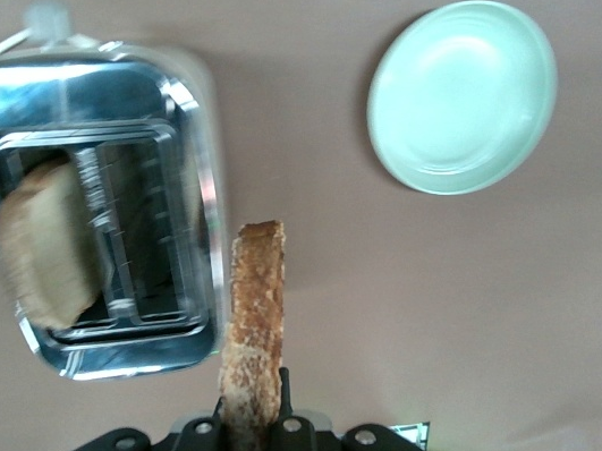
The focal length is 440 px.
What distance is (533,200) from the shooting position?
21.69 inches

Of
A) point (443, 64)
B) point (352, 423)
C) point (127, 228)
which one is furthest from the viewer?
point (352, 423)

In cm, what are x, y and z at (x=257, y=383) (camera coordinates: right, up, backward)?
(-1.2, -4.5, -12.4)

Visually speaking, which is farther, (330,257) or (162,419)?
(162,419)

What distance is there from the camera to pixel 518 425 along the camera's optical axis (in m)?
0.718

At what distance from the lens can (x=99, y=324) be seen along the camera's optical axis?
0.324m

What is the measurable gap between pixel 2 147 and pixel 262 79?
0.830ft

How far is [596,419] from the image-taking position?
0.740m

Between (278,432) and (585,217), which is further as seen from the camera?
(585,217)

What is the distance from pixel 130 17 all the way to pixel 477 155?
391mm

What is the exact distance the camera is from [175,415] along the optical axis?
60.5cm

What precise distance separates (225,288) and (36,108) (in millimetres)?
174

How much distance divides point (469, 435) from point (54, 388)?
0.624 m

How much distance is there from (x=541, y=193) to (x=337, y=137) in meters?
0.272

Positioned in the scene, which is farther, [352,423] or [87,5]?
[352,423]

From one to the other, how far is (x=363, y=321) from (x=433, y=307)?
97 millimetres

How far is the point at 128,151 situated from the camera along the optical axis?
293 millimetres

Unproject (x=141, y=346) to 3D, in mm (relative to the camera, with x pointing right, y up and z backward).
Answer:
(-125, -94, -337)

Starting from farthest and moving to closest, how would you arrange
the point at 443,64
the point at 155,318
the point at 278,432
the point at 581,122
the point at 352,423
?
the point at 352,423
the point at 581,122
the point at 443,64
the point at 155,318
the point at 278,432

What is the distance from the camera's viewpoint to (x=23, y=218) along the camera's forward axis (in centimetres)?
24.9

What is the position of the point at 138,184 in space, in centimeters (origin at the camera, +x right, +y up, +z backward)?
(-11.6, 3.0, -31.1)

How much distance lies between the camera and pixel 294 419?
120 mm

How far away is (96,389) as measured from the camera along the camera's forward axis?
56.6 cm
